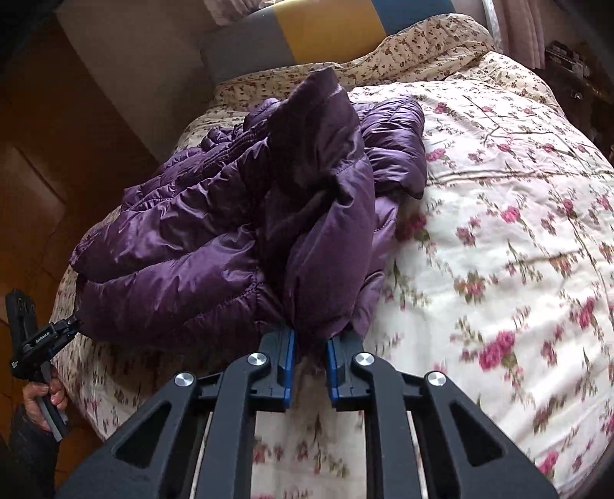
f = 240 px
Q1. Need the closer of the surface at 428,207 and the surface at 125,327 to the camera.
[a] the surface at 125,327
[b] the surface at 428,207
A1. a

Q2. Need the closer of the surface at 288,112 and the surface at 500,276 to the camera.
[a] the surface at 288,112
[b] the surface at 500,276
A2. a

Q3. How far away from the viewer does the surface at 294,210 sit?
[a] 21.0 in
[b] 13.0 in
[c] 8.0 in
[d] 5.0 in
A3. d

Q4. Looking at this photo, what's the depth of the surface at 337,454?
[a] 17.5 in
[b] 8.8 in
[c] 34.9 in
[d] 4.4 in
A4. d

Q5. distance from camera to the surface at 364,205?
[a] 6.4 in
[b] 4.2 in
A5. b

